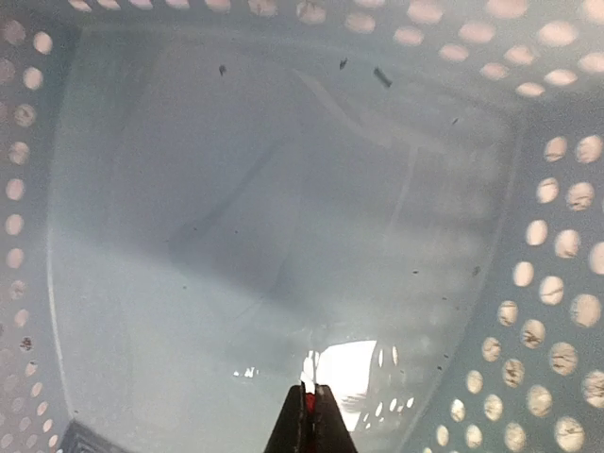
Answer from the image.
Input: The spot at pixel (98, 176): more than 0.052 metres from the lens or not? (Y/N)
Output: Y
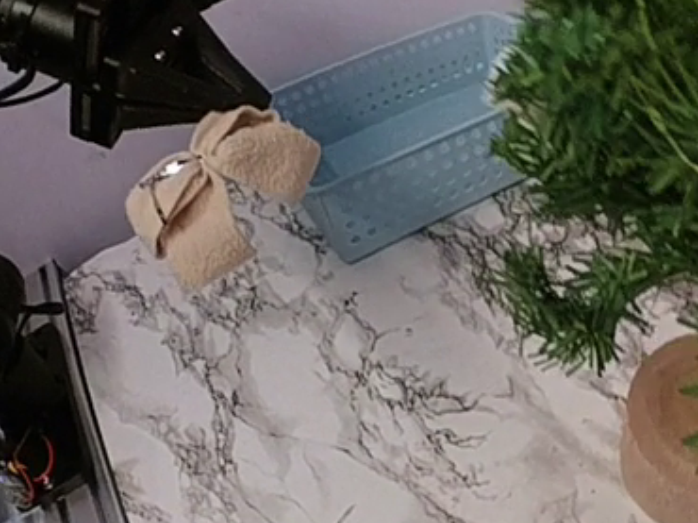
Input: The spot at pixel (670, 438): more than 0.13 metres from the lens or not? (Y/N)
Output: Y
